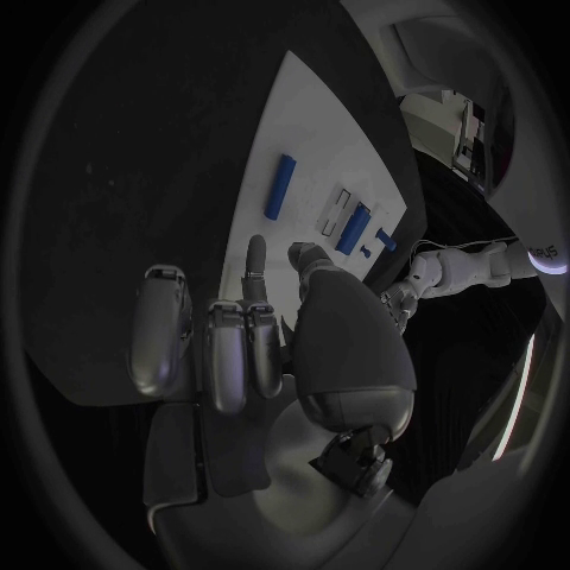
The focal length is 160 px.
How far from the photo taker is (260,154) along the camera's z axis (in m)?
0.123

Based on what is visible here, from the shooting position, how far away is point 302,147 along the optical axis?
135mm

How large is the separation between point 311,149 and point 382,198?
0.191 m

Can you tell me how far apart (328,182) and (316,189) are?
1.9 cm

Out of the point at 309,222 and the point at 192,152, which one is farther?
the point at 309,222

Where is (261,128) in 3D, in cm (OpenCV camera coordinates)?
(-1.6, -10.4, 10.9)

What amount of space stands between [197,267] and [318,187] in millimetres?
156

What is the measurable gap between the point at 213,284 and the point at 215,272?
1.5 centimetres

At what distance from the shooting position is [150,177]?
91 millimetres

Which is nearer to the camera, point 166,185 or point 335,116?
point 166,185

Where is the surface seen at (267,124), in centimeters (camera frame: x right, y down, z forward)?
(-1.1, -10.8, 10.9)

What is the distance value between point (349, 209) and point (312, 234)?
0.061 meters

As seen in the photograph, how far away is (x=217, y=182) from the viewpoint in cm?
12.3

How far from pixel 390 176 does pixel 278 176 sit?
0.229 metres

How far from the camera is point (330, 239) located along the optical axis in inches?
8.73

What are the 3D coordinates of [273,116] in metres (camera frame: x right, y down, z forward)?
(-0.006, -0.113, 0.107)

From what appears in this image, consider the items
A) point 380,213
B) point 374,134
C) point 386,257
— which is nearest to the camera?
point 374,134

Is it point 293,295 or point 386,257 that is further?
point 386,257

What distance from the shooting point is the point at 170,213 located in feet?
0.381

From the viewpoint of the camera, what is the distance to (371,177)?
20.2 cm

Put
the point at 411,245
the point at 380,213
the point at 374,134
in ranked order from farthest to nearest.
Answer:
the point at 411,245 > the point at 380,213 > the point at 374,134

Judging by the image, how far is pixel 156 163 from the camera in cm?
8.8

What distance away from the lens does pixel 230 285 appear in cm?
18.1
